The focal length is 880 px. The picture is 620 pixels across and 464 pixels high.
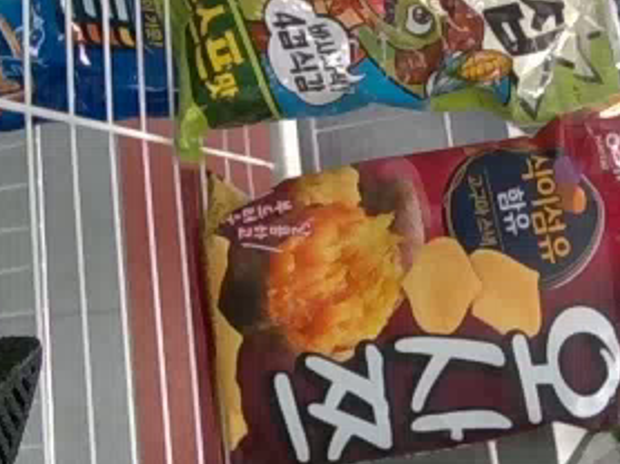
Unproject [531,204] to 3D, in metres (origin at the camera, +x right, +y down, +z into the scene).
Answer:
(0.100, -0.013, 0.390)

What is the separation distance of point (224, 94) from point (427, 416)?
16.6 centimetres

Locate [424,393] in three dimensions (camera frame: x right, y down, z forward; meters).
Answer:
(0.051, 0.070, 0.393)

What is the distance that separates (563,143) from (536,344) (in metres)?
0.092

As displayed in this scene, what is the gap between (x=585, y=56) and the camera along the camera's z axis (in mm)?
422

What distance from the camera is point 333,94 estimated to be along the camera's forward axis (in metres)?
0.392

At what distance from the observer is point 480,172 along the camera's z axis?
0.398 m

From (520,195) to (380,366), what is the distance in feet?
0.322

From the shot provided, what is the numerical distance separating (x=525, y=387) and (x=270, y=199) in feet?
0.462

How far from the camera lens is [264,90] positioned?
38.6 cm

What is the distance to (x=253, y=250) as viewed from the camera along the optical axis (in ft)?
1.325

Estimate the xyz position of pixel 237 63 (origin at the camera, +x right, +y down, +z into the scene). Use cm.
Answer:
(-3.1, -7.4, 38.2)

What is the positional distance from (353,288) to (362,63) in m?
0.101

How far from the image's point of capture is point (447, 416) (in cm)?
39.5

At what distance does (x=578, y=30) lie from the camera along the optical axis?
42.0cm

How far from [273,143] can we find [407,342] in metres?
0.147

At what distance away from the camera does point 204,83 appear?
0.384m

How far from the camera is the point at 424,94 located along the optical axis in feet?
1.319
